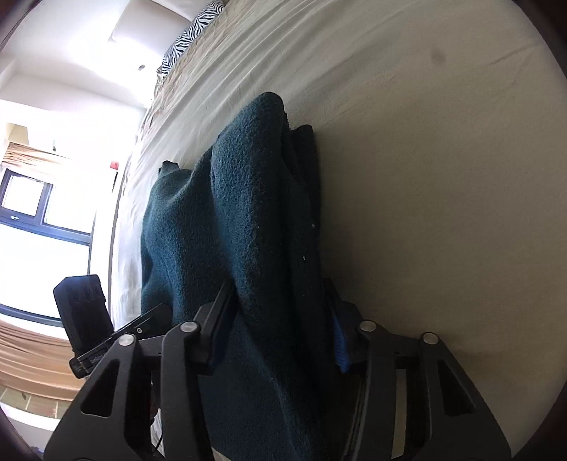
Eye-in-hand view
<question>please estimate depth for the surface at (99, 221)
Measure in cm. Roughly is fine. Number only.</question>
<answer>188</answer>
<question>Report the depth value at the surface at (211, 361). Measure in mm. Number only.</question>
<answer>67</answer>
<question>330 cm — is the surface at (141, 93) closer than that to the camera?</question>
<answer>yes</answer>
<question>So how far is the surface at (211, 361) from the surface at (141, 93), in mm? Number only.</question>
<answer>2364</answer>
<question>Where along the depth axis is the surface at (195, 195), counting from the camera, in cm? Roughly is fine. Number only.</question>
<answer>16</answer>
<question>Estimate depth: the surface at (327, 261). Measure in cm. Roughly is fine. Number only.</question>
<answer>12</answer>
